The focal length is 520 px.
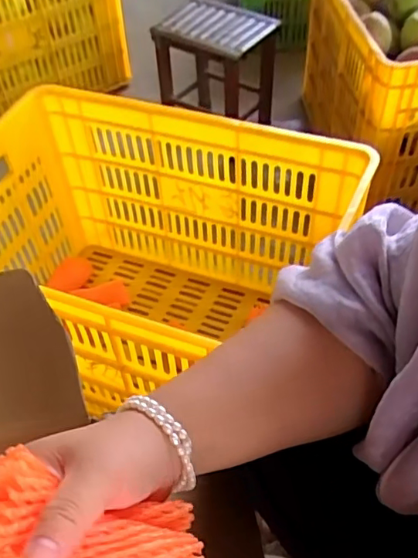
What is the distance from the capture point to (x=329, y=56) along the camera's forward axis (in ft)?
4.489

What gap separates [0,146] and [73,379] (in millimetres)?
582

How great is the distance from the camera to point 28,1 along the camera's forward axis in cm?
144.9

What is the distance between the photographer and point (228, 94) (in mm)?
1498

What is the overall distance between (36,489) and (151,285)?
90.3cm

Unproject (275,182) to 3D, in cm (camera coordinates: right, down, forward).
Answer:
(10.9, -13.6, 96.1)

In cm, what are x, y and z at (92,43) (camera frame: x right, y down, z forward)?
(-31.0, -56.2, 163.1)

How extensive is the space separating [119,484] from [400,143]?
3.414 feet

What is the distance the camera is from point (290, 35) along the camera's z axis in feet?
6.275

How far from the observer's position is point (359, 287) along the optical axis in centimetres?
34.8

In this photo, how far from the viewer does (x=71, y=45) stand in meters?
1.588

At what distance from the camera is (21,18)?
1459mm

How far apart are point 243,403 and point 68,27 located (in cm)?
146.0

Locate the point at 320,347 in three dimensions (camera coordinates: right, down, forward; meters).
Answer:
(0.070, 0.047, 0.333)

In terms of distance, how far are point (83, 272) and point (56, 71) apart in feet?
2.292

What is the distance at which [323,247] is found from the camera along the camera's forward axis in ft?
1.319

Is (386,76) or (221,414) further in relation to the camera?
(386,76)

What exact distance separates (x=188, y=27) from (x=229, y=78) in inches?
5.26

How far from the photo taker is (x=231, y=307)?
3.516ft

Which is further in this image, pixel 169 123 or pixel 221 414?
pixel 169 123
